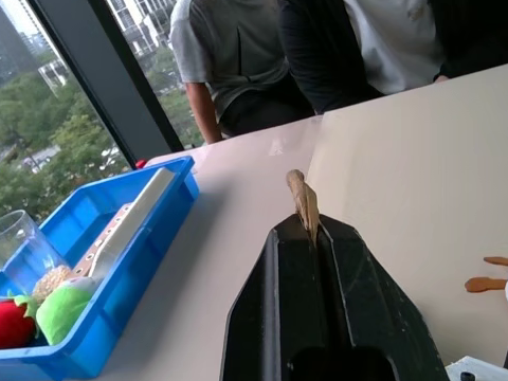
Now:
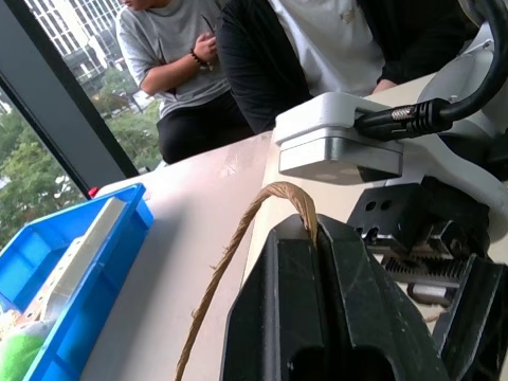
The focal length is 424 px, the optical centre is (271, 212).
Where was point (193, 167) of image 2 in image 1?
[241, 145]
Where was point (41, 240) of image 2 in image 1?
[92, 204]
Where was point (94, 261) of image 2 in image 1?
[142, 226]
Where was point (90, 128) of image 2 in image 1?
[142, 103]
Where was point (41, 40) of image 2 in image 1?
[104, 15]
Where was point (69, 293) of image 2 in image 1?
[117, 254]
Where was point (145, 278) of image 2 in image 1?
[189, 247]
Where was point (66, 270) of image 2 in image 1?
[114, 232]
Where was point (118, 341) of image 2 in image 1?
[159, 303]
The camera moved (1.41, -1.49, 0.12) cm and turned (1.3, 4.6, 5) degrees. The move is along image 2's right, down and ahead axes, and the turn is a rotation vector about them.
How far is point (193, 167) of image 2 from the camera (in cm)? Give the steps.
In image 1: (241, 145)
Lens distortion: small
With the camera's turn undone = (241, 145) rotated by (-1.3, -4.6, -5) degrees = (201, 159)
Parallax in x = 201 - 193 = 8 px, too small to triangulate
Estimated depth ≈ 79.2 cm
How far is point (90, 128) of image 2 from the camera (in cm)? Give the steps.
In image 1: (142, 103)
Lens distortion: small
With the camera's turn undone = (142, 103) rotated by (-1.3, -4.6, -5) degrees = (96, 124)
Parallax in x = 96 - 90 = 6 px, too small to triangulate
Estimated depth ≈ 117.8 cm
